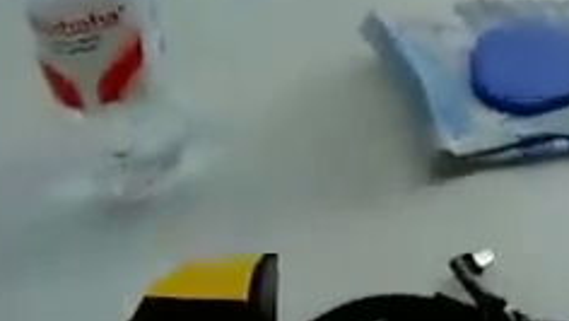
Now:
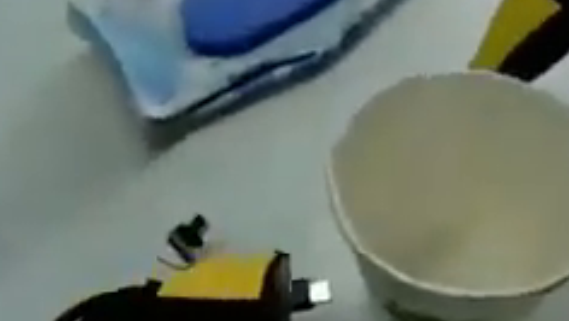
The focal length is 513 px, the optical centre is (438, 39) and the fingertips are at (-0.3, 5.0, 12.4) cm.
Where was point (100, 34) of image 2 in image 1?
[403, 57]
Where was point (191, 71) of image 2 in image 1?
[480, 118]
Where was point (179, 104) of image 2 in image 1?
[471, 147]
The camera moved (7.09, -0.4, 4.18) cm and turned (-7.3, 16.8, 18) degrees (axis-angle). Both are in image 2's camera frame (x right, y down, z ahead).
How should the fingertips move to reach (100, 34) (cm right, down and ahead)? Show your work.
Same point in image 1: (403, 57)
Lens distortion: too large to triangulate
Depth ≈ 22.0 cm
Right of the camera ≈ -17.3 cm
Down from the camera ≈ -0.2 cm
Offset = (right, down, depth) − fingertips = (-17.3, -0.2, 22.0) − (-0.3, 5.0, 12.4) = (-17.0, -5.2, 9.6) cm
Is that point where the fingertips would close? no
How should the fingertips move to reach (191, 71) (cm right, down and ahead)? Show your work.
Same point in image 1: (480, 118)
Lens distortion: too large to triangulate
Depth ≈ 23.1 cm
Right of the camera ≈ -12.1 cm
Down from the camera ≈ 1.6 cm
Offset = (right, down, depth) − fingertips = (-12.1, 1.6, 23.1) − (-0.3, 5.0, 12.4) = (-11.8, -3.4, 10.7) cm
Is that point where the fingertips would close? no
